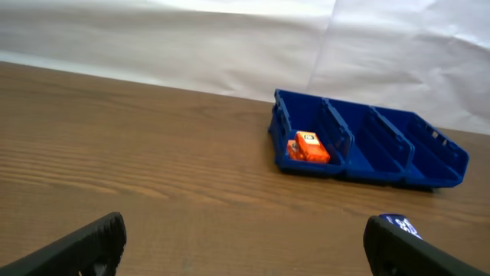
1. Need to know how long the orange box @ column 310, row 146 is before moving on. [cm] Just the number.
6.2
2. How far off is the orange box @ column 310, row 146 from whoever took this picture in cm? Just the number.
38.8
